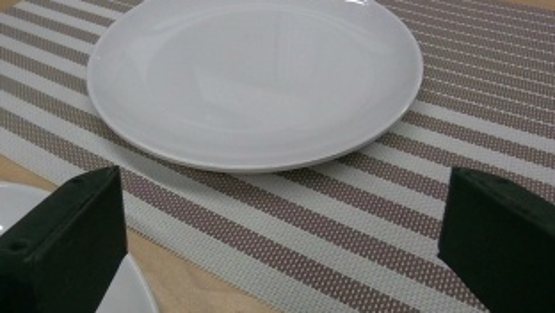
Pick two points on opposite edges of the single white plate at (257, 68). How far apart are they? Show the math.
True span ≈ 19.2 cm
Opposite edges: (88, 73), (422, 73)
Apparent span = 422 − 88 = 334 px
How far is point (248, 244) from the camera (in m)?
0.17
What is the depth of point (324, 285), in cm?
15.6
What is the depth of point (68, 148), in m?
0.21
